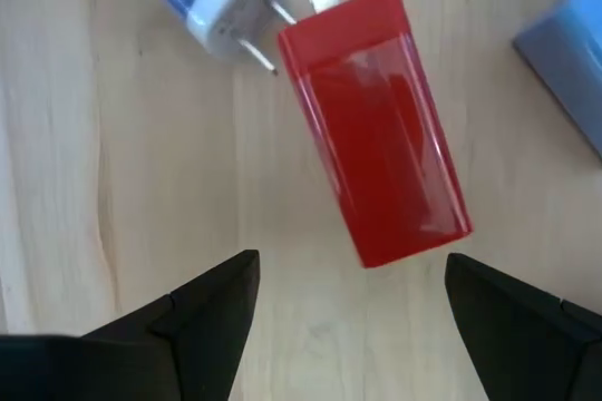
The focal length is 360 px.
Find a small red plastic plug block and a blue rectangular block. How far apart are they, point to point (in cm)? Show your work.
Small red plastic plug block: pixel (348, 48), depth ≈ 7.4 cm
Blue rectangular block: pixel (595, 48), depth ≈ 8.5 cm
Offset across the image ≈ 6.0 cm
Depth offset = 8.5 - 7.4 = 1.1 cm
Total distance = √(offset across the image² + depth offset²) = √(6.0² + 1.1²) = 6.1 cm
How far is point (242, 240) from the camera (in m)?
0.126
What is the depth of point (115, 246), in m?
0.130
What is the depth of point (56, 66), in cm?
12.1
